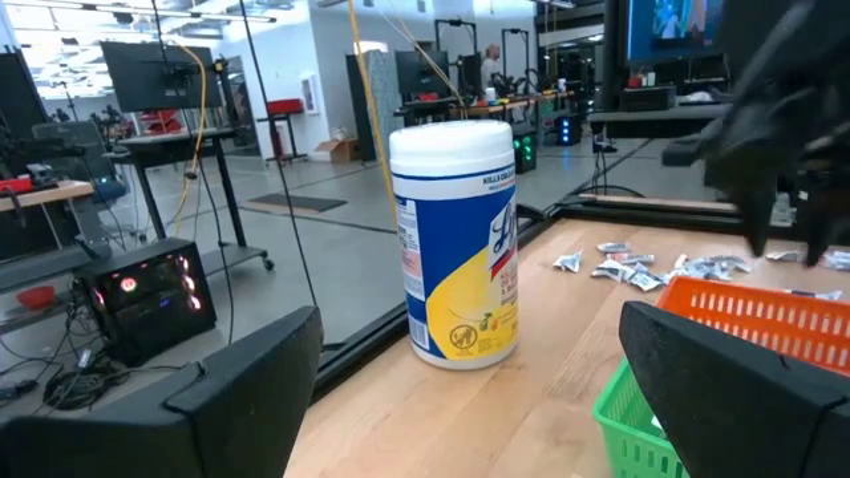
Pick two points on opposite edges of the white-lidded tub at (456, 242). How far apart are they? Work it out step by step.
Actual size: about 9.3 cm
Edges: (401, 251), (515, 240)
Size in pixels = sqrt((515 - 401)^2 + (251 - 240)^2) = 115 px
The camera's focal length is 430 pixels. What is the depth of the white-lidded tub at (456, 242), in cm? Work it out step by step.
Depth = focal length * actual size / size in pixels = 430 * 9.3 / 115 = 34.8 cm
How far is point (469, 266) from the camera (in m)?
0.338
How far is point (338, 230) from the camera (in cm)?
335.3
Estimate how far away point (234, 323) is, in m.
2.121
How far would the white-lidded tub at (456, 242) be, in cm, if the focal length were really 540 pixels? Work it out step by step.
Depth = focal length * actual size / size in pixels = 540 * 9.3 / 115 = 43.7 cm
